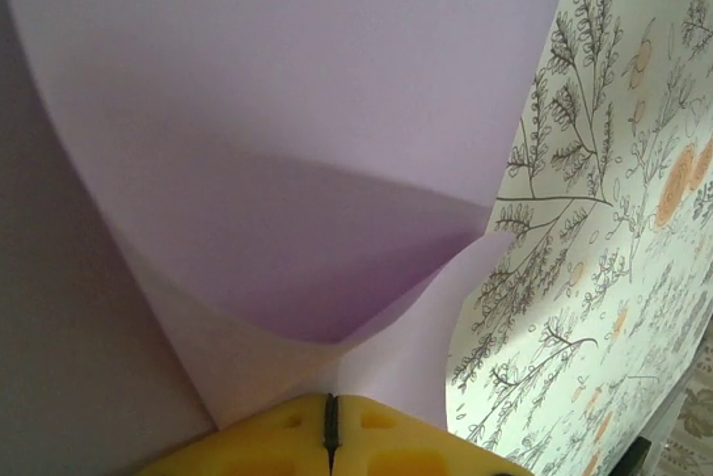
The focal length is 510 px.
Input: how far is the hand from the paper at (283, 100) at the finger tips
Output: About 59 millimetres
